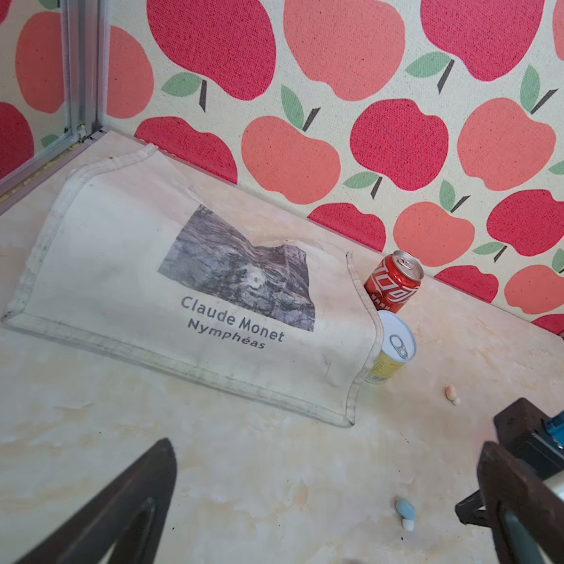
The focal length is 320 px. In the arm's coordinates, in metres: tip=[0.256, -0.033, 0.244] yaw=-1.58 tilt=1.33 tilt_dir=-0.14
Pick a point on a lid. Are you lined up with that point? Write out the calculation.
Lid: pixel (399, 345)
Where the gripper would land if it went straight down: below the picture
Error right in the picture ≈ 0.201 m
Error up in the picture ≈ 0.215 m
Picture right, in the arm's axes = (cos(yaw), sin(yaw)) = (cos(-1.58), sin(-1.58)) = (-0.009, -1.000)
Picture up, in the arm's axes = (-sin(yaw), cos(yaw)) = (1.000, -0.009)
Move = error right · picture right + error up · picture up = 0.201 · (-0.009, -1.000) + 0.215 · (1.000, -0.009) = (0.213, -0.203) m
Target = tip + move = (0.256, -0.033) + (0.213, -0.203) = (0.469, -0.236) m
Distance to move = √(0.213² + (-0.203)²) = 0.294 m
Lined up (within 0.02 m)? 0.294 ≥ 0.02, so no
